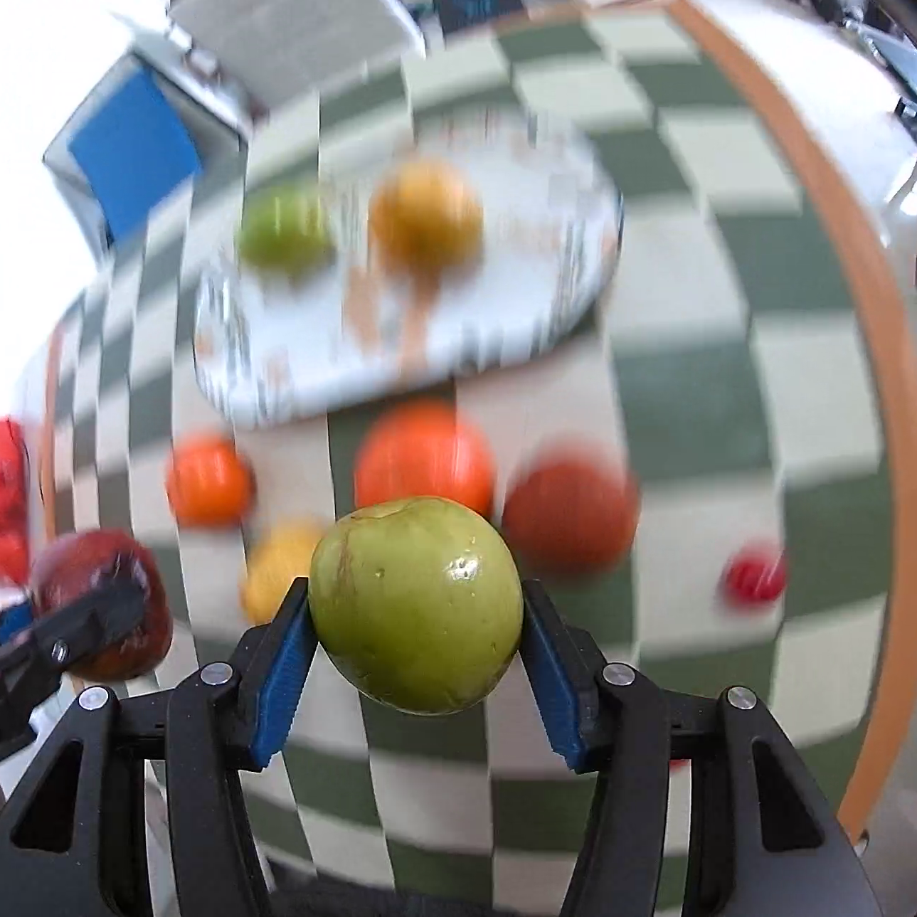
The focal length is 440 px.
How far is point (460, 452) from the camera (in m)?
0.184
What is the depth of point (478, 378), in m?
0.221
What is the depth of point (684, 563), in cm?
17.6
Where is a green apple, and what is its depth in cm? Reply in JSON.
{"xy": [412, 584], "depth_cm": 8.8}
